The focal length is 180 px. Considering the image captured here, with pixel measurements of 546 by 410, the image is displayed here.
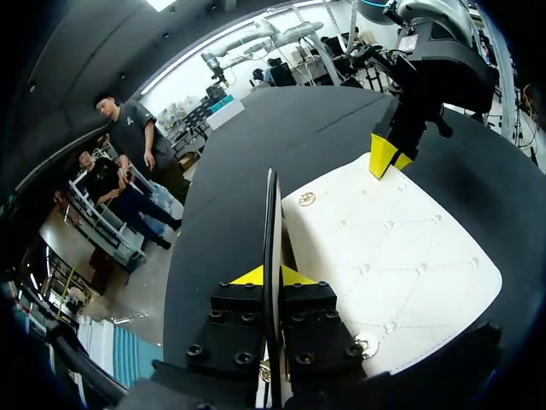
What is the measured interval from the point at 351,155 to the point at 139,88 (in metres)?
6.379

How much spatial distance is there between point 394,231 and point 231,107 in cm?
158.0

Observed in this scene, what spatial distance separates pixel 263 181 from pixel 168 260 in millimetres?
2371

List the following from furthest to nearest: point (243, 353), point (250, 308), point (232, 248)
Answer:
point (232, 248) > point (250, 308) > point (243, 353)

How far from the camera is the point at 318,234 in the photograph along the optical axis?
0.532ft

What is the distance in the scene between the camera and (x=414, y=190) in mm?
123

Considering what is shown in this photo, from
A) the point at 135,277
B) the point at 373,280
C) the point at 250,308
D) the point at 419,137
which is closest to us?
the point at 250,308

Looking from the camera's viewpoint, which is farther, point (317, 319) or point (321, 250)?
point (321, 250)

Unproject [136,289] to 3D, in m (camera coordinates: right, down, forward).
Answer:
(-2.204, 1.378, 2.044)

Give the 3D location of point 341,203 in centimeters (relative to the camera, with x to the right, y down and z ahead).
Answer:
(6.8, 0.0, 17.0)

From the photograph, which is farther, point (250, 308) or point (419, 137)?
point (419, 137)

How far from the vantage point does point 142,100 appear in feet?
12.979

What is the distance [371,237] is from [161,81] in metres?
6.427

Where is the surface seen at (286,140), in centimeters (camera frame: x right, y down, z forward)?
(3.5, -16.6, 45.7)

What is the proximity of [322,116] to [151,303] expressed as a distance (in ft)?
8.294

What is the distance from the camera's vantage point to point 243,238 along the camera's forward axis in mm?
285

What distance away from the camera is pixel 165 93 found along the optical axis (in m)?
4.136

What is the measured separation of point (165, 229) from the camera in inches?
111.07

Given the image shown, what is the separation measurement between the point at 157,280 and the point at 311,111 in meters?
2.536

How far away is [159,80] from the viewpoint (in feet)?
12.514

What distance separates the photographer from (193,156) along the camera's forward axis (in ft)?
16.330

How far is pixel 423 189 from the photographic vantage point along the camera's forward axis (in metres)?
0.170

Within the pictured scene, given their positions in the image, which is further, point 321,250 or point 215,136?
point 215,136
